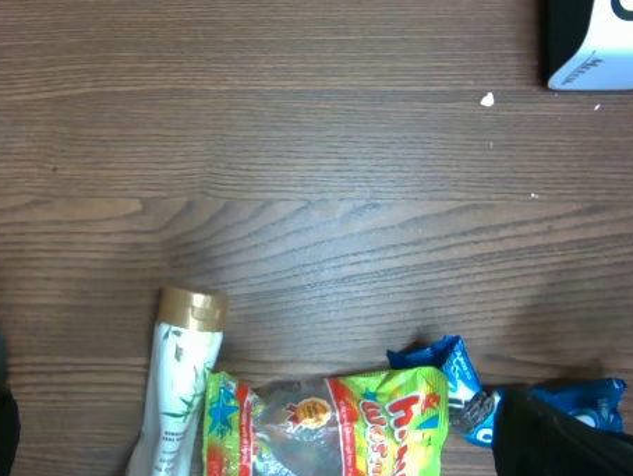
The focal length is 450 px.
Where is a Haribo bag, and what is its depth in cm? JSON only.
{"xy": [329, 440], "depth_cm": 30.5}
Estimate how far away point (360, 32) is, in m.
0.37
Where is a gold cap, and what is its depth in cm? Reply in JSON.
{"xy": [190, 307], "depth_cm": 30.2}
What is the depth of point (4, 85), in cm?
36.0
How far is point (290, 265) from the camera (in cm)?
35.4
